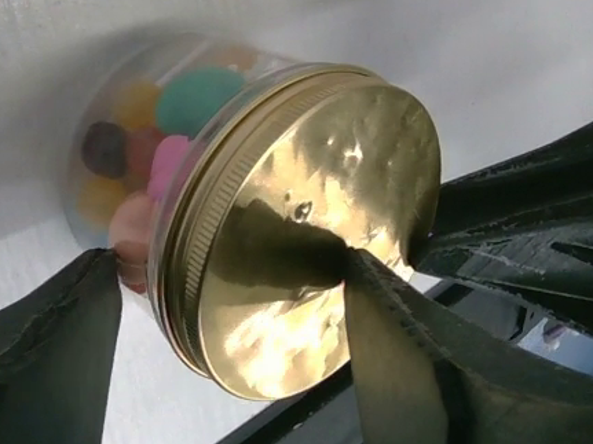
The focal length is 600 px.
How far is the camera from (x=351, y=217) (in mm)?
140

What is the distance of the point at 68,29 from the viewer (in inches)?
5.56

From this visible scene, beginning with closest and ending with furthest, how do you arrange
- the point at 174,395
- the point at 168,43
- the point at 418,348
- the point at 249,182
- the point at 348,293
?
the point at 418,348 → the point at 249,182 → the point at 348,293 → the point at 168,43 → the point at 174,395

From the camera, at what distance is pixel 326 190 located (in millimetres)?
131

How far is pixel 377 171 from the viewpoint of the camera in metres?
0.140

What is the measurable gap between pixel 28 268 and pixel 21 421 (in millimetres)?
95

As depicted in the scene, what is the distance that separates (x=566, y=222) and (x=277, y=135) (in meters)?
0.080

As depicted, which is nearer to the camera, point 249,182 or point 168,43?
point 249,182

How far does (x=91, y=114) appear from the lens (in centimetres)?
15.3

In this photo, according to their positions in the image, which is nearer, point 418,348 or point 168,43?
point 418,348

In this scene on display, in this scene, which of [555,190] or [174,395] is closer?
[555,190]

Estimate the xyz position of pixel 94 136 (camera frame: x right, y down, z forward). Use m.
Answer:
(-0.053, -0.022, 0.150)

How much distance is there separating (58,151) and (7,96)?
0.068 ft

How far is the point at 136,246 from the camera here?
0.425 ft

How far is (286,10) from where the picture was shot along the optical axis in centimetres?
18.7

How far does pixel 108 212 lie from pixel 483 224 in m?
0.099

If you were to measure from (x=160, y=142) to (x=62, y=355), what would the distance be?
0.057 metres

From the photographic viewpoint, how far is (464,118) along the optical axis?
0.289m

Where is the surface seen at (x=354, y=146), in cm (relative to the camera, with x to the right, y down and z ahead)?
(1.3, -1.7, 13.1)

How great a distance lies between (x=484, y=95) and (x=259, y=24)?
15.2cm

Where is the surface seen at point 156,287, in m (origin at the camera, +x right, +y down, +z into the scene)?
(-0.029, 0.014, 0.122)

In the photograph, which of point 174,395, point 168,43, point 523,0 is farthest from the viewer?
point 523,0

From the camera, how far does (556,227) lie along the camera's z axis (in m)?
0.151
